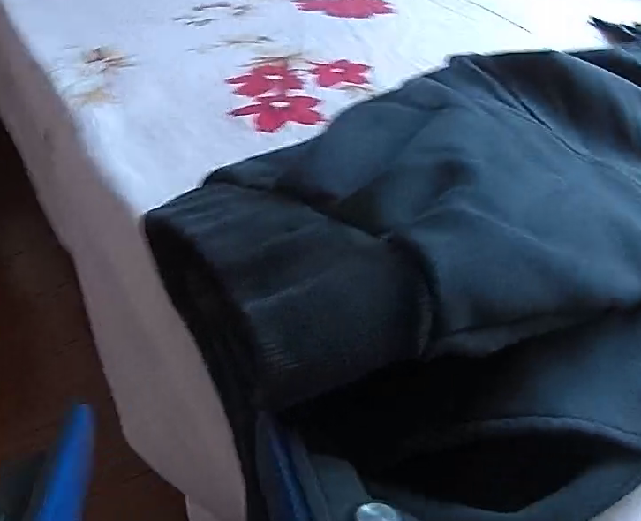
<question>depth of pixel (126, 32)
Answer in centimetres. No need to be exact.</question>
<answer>43 centimetres</answer>
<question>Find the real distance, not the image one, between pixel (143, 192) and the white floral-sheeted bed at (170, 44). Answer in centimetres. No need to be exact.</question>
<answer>21 centimetres</answer>
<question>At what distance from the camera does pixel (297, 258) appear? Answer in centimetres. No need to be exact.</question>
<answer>12 centimetres</answer>
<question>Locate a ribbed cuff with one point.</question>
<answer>(284, 291)</answer>
